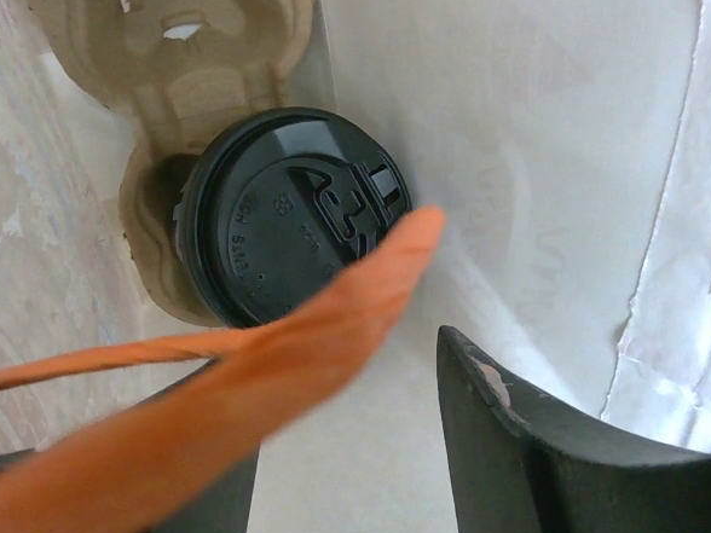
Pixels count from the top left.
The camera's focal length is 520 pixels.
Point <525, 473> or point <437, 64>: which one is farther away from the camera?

Point <437, 64> sits farther back.

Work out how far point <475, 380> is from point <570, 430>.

My estimate is 2.7 centimetres.

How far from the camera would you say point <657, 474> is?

It's about 4.2 centimetres away.

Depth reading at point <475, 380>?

Roughly 10.1 centimetres.

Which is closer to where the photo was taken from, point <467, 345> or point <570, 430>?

Pretty sure it's point <570, 430>.

